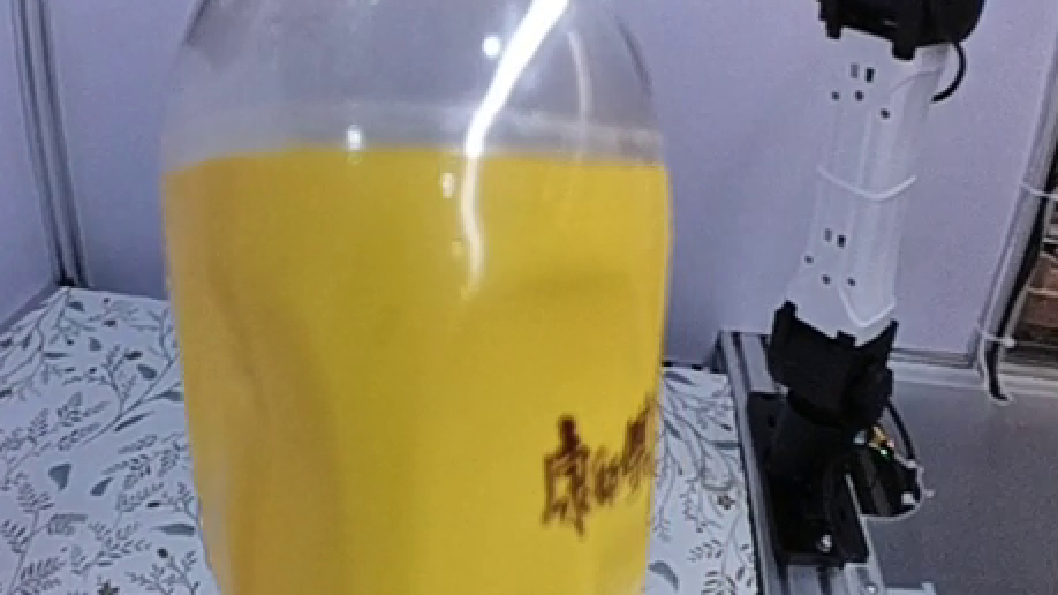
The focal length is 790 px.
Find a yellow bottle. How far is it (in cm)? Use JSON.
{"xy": [420, 187], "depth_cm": 4.4}
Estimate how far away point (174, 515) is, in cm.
51.5
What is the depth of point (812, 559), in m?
0.472
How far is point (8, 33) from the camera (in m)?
0.715
